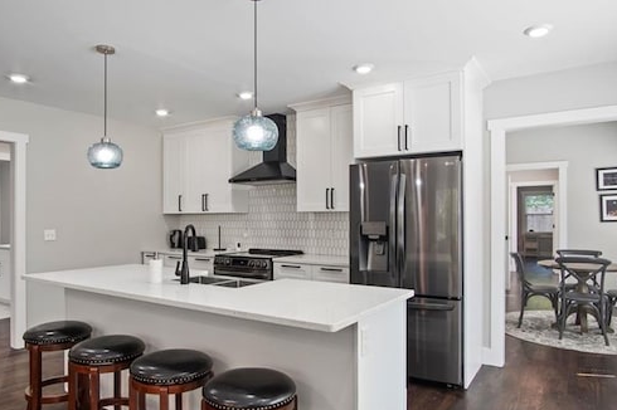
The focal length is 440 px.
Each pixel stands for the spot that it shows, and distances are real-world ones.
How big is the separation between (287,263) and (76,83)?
102 inches

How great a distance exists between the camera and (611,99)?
11.8 ft

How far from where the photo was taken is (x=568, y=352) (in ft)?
14.3

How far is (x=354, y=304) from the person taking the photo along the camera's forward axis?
6.90 ft

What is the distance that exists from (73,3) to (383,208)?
8.53 ft

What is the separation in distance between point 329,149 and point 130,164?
270cm

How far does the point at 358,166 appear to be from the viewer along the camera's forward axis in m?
3.90

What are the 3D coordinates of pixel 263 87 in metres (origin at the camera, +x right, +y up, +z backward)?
(-0.42, 1.09, -4.14)

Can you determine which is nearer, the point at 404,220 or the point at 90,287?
the point at 90,287

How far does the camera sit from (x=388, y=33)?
117 inches

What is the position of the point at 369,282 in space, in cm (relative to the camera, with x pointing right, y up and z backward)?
(52, -66, -378)

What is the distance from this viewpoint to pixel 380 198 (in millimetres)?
3770

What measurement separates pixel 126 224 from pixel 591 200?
262 inches

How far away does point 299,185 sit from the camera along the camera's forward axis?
4.79 meters

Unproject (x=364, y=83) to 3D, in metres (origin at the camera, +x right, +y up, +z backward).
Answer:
(0.49, 1.07, -3.97)

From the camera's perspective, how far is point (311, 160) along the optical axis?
4698 millimetres

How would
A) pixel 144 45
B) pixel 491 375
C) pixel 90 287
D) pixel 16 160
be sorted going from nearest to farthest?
pixel 90 287, pixel 144 45, pixel 491 375, pixel 16 160

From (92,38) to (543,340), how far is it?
507 centimetres

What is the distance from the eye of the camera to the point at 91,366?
2.31 meters

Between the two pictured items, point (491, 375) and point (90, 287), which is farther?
point (491, 375)

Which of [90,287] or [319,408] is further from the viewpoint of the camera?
[90,287]

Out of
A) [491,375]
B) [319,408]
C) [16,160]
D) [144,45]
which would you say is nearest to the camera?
[319,408]

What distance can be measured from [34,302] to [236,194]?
2.46 meters
